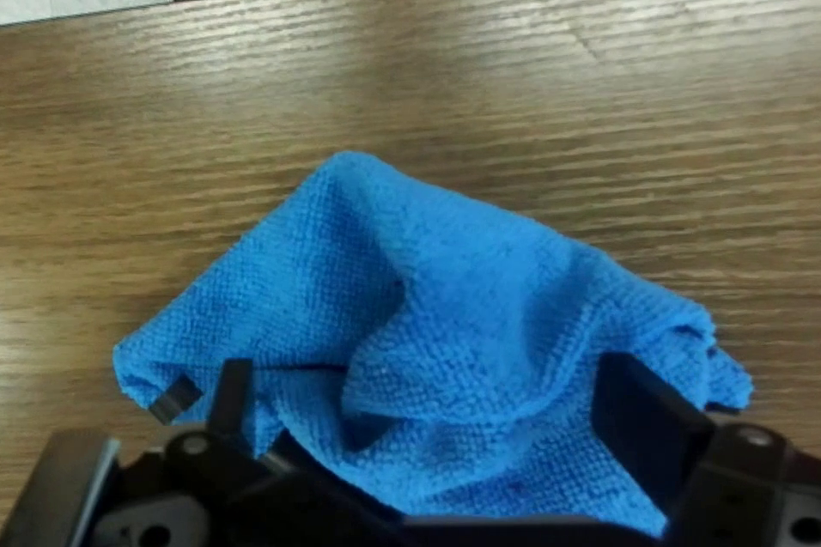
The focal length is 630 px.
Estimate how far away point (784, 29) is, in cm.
16.6
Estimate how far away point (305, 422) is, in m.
0.154
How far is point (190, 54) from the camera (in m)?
0.185
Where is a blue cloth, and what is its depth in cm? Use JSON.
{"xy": [422, 316], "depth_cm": 13.9}
